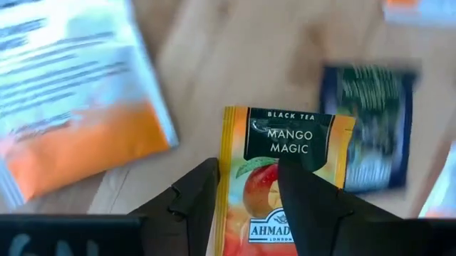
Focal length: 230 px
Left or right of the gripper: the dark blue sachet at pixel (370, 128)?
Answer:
Going by the photo, right.
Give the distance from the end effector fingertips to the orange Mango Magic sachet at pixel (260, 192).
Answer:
Around 1.2 cm to the orange Mango Magic sachet at pixel (260, 192).
